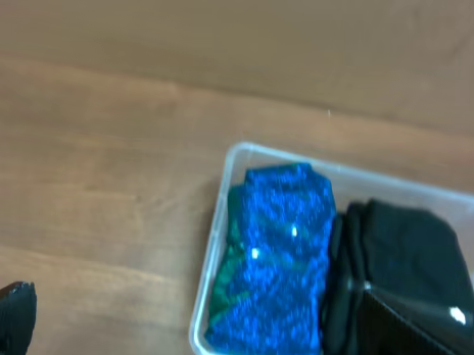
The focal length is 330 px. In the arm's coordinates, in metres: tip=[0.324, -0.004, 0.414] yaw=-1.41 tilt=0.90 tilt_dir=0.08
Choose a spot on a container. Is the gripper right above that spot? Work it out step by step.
Container: pixel (211, 254)
Spot straight below the gripper: (162, 334)
Error right in the picture: about 0.052 m
Error up in the picture: about 0.085 m
Picture right, in the arm's axes = (cos(yaw), sin(yaw)) = (cos(-1.41), sin(-1.41)) = (0.160, -0.987)
Picture up, in the arm's axes = (-sin(yaw), cos(yaw)) = (0.987, 0.160)
Move = error right * picture right + error up * picture up = 0.052 * (0.160, -0.987) + 0.085 * (0.987, 0.160) = (0.092, -0.038) m
Goal = tip + move = (0.324, -0.004) + (0.092, -0.038) = (0.416, -0.042) m
Length of the move = sqrt(0.092^2 + (-0.038)^2) = 0.100 m
Lined up (within 0.02 m)? 0.100 >= 0.02, so no
